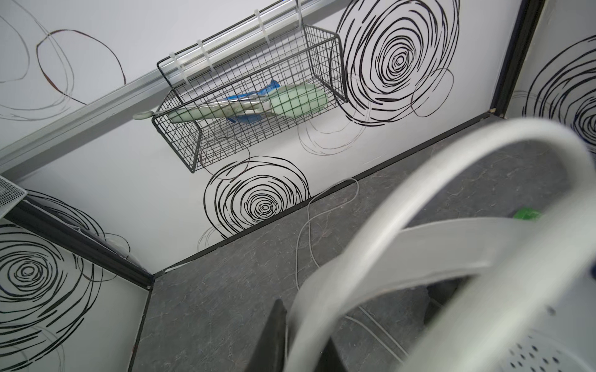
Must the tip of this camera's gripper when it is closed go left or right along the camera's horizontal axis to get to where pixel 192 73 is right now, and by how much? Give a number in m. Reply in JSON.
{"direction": "left", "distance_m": 0.184}

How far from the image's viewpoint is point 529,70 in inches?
21.08

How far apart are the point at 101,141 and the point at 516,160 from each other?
36.61 inches

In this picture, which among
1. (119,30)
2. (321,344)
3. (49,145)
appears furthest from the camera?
(49,145)

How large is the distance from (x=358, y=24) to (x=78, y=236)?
0.803 m

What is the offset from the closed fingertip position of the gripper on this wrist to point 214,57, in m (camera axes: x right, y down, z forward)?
(-0.144, -0.269, 0.273)

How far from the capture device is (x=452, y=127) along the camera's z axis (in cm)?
63.9

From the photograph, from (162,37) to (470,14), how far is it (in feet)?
2.131

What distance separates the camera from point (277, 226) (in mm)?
603

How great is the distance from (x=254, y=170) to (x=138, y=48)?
324mm

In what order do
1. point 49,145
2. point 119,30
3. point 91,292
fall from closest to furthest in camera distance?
point 119,30, point 49,145, point 91,292

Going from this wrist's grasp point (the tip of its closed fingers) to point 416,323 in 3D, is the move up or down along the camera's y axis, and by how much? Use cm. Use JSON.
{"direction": "down", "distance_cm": 16.4}

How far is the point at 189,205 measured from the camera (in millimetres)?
586

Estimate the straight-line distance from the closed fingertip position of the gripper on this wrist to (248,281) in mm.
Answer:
467

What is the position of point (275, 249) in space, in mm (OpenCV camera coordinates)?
(-53, 150, 550)

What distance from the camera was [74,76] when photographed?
0.366 meters

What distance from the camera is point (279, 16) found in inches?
14.06

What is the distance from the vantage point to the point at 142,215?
0.566 m

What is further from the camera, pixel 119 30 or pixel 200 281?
pixel 200 281

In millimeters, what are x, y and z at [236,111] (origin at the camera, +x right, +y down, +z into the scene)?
(-81, -100, 286)

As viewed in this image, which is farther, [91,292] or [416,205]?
[91,292]

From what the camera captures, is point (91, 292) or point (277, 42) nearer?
point (277, 42)

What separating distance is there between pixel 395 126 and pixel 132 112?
2.093 ft

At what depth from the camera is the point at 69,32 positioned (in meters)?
0.333

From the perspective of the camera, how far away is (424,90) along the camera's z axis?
555mm

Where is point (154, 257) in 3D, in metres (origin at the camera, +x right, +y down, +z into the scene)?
(-0.446, 0.201, 0.656)

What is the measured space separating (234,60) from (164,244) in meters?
0.540
